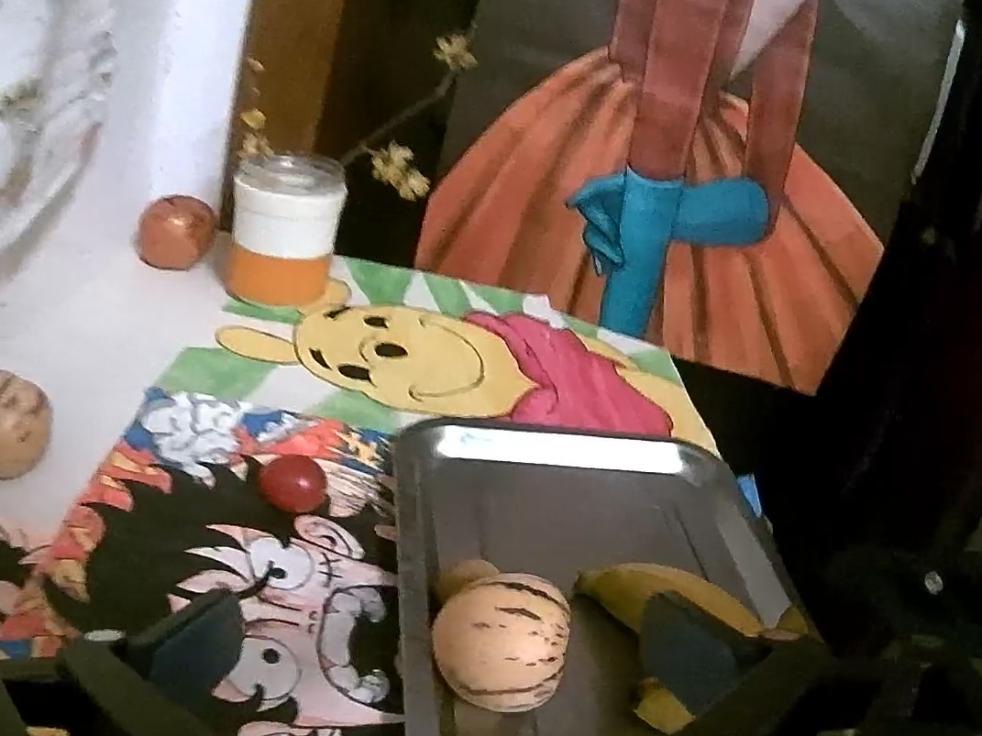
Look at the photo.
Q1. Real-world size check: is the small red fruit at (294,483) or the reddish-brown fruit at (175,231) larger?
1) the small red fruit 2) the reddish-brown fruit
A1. 2) the reddish-brown fruit

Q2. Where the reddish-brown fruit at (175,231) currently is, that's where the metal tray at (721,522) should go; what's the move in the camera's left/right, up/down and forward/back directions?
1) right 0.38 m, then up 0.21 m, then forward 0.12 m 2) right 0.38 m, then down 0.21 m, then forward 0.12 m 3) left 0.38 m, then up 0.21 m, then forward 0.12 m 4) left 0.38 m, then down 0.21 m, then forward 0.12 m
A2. 3) left 0.38 m, then up 0.21 m, then forward 0.12 m

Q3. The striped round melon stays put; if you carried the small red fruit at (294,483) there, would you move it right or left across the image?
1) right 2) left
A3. 1) right

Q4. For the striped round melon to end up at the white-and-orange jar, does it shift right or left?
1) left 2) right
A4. 1) left

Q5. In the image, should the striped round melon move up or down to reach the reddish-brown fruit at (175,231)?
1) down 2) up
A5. 2) up

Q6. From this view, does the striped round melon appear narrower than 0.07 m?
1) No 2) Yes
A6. 2) Yes

